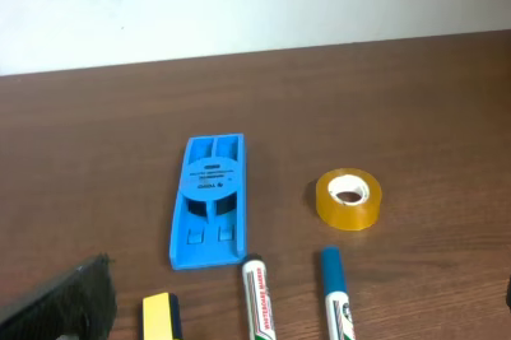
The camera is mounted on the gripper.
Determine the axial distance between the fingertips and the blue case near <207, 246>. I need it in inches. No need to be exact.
approx. 7 inches
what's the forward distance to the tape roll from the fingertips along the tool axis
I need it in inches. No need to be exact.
approx. 9 inches
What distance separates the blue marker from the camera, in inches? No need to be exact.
approx. 10 inches
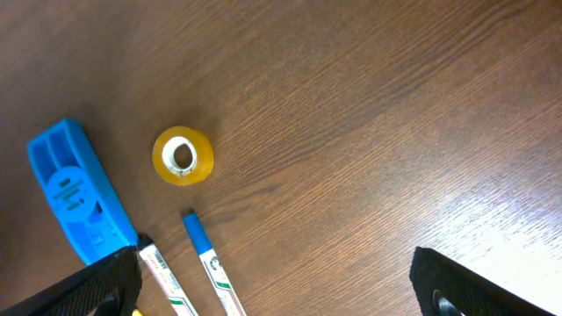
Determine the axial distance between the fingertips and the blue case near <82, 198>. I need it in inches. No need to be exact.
approx. 6 inches
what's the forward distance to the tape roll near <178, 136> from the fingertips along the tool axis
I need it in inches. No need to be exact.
approx. 7 inches
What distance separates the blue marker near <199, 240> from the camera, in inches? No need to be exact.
approx. 11 inches
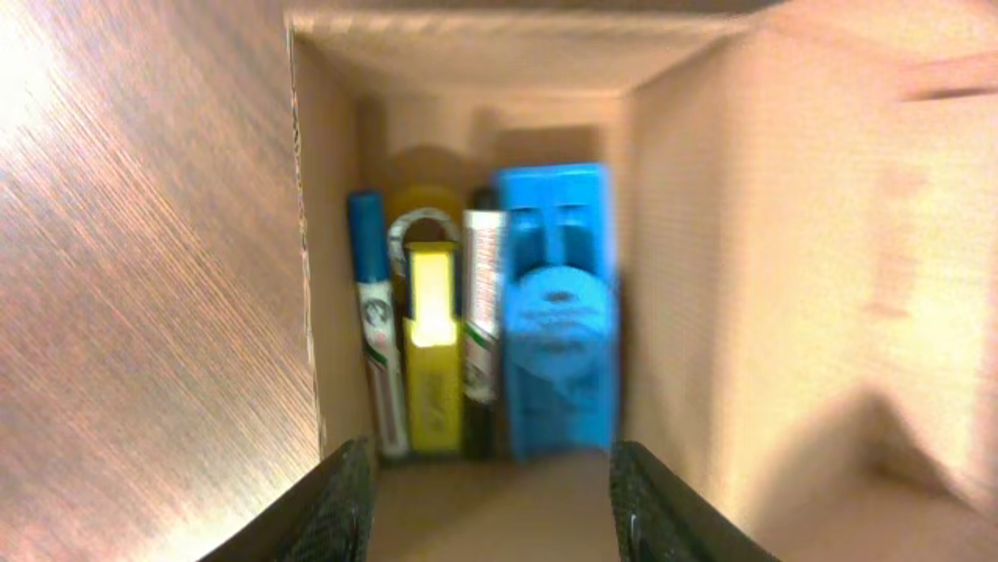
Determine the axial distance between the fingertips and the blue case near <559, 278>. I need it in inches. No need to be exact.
approx. 6 inches
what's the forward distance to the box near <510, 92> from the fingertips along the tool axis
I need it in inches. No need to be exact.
approx. 7 inches
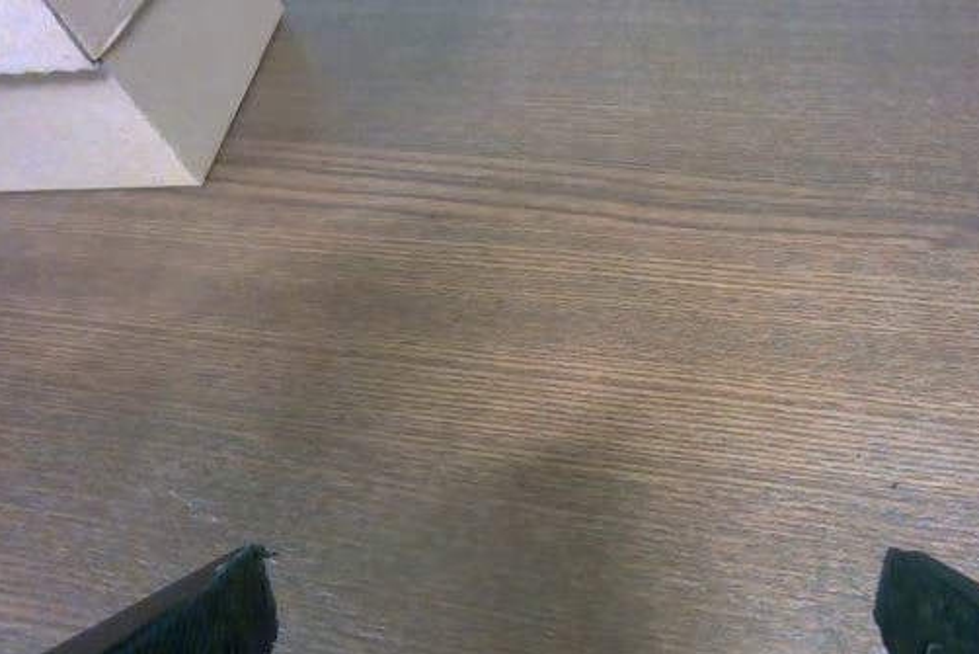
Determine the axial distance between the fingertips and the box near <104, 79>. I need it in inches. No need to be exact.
approx. 7 inches
